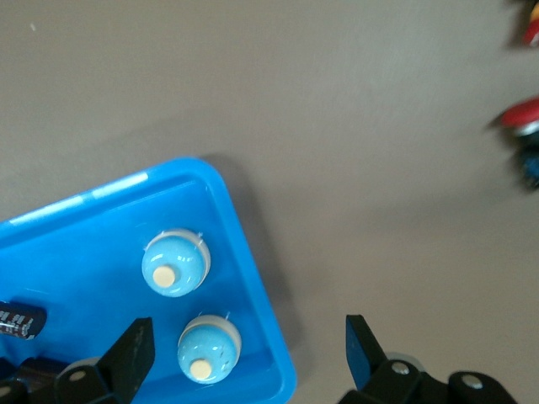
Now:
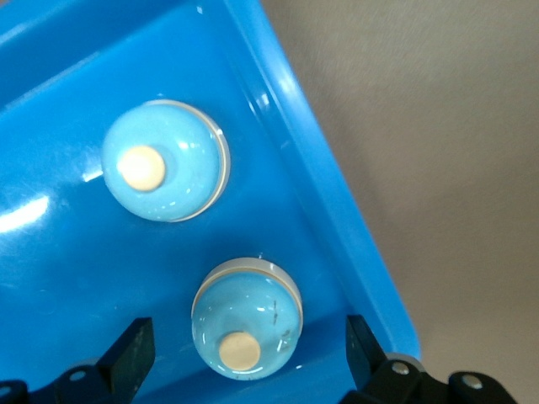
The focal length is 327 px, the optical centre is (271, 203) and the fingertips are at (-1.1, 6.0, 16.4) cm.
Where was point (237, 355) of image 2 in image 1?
[199, 371]
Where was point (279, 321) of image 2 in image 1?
[223, 355]
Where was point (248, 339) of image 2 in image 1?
[205, 363]
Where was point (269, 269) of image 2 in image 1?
[224, 325]
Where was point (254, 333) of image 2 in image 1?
[209, 361]
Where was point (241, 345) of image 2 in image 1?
[202, 366]
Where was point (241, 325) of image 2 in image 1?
[203, 355]
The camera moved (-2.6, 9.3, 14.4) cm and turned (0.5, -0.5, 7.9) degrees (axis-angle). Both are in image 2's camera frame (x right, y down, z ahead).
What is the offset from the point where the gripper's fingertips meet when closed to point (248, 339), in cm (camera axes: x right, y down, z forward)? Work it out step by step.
Same point in image 1: (205, 363)
Lens distortion: small
Without the rotation = (205, 363) rotated by (-0.5, 0.5, -7.9) degrees = (231, 374)
Parallax in y = 374 - 339 = 35 px
Pixels from centre = 374 - 203 = 171 px
Depth = (focal length × move down - pixels from centre × move ahead) / parallax = (327 × 9.3 - 171 × 14.4) / 35 = (3041.1 - 2462.4) / 35 = 578.7 / 35 = 16.5 cm
Right of the camera = (x - centre x) × depth / focal length = (248 - 271) × 16.5 / 327 = -1.2 cm
Down from the camera = (y - centre y) × depth / focal length = (339 - 203) × 16.5 / 327 = 6.9 cm
From the fingertips = (right, down, depth) - fingertips = (-1.2, 6.9, 16.5) - (-1.1, 6.0, 16.4) = (-0.1, 0.9, 0.1) cm
Would the fingertips close on that exact spot? maybe
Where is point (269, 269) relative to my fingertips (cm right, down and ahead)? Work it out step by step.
Same point in image 1: (224, 325)
Lens distortion: small
Without the rotation = (224, 325) rotated by (-0.5, 0.5, -7.9) degrees = (244, 333)
Parallax in y = 333 - 269 = 64 px
Pixels from centre = 333 - 203 = 130 px
Depth = (focal length × move down - pixels from centre × move ahead) / parallax = (327 × 9.3 - 130 × 14.4) / 64 = (3041.1 - 1872) / 64 = 1169.1 / 64 = 18.3 cm
Right of the camera = (x - centre x) × depth / focal length = (269 - 271) × 18.3 / 327 = -0.1 cm
Down from the camera = (y - centre y) × depth / focal length = (269 - 203) × 18.3 / 327 = 3.7 cm
From the fingertips = (right, down, depth) - fingertips = (-0.1, 3.7, 18.3) - (-1.1, 6.0, 16.4) = (1.0, -2.3, 1.9) cm
Would the fingertips close on that exact spot? no
